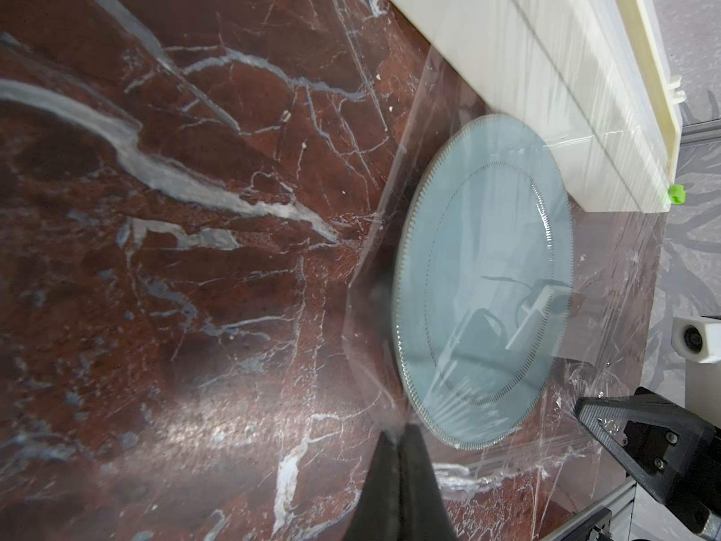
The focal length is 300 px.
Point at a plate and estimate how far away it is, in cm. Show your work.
Position in the image: (485, 252)
Endpoints: (460, 447), (505, 115)
Size in pixels = √((505 - 460)² + (447 - 115)²) = 335 px
Physical size ≈ 22.3 cm
Distance from the camera = focal length × physical size / size in pixels = 300 × 22.3 / 335 = 20.0 cm
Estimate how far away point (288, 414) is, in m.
0.145
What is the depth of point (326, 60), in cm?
14.4
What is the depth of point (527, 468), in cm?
31.2
